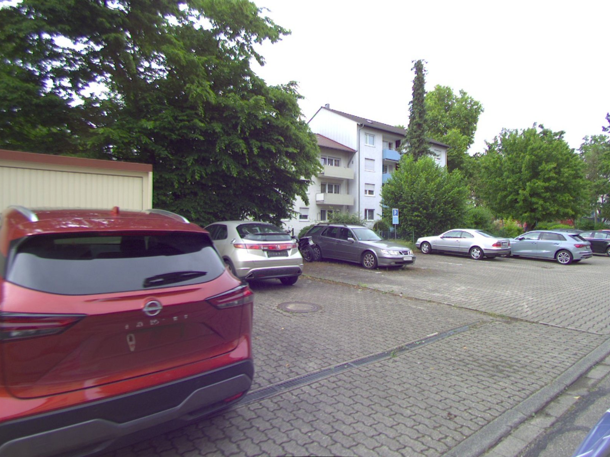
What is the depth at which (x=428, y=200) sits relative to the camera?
2083 cm

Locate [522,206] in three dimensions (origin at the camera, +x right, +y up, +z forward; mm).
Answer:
(18264, 1742, 31192)

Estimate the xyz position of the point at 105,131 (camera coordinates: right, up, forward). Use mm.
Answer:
(-4871, 2287, 9376)

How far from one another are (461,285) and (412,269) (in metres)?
2.97

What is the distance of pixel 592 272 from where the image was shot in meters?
13.0

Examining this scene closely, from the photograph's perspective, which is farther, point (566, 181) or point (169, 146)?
point (566, 181)

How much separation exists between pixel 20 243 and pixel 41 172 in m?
4.83

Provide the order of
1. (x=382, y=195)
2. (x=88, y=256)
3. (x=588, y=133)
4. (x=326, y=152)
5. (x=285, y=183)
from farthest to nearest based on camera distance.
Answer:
1. (x=588, y=133)
2. (x=326, y=152)
3. (x=382, y=195)
4. (x=285, y=183)
5. (x=88, y=256)

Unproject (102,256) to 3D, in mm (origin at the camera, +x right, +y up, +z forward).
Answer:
(-1280, -172, 2440)

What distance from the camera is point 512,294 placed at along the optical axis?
27.4ft

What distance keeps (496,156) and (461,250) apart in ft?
60.7

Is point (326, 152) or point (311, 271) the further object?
point (326, 152)

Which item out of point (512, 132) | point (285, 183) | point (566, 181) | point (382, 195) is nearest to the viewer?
point (285, 183)

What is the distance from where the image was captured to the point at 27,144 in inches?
434

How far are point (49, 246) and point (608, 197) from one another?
49.0 meters

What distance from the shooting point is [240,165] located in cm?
1324

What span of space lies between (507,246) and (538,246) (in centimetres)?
177

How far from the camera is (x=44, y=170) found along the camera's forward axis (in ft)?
20.4

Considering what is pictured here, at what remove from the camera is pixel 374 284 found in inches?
376

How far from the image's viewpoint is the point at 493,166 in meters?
31.9

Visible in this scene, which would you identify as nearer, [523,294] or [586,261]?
[523,294]

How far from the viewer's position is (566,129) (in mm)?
29674

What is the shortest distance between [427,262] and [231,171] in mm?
8343
